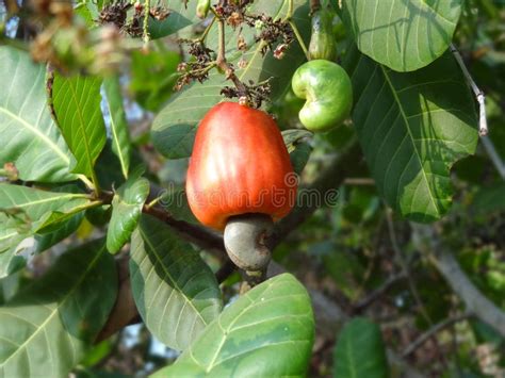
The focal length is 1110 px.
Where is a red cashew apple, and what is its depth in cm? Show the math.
Location: (240, 179)
Opposite edges: (233, 102), (248, 268)
Size in the image = √((248 − 233)² + (268 − 102)²) = 167 px
True size ≈ 9.3 cm
Depth = focal length × true size ÷ size in the image = 1110 × 9.3 ÷ 167 = 61.8 cm
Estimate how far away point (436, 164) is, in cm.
71.4
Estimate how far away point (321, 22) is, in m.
0.649
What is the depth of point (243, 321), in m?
0.597
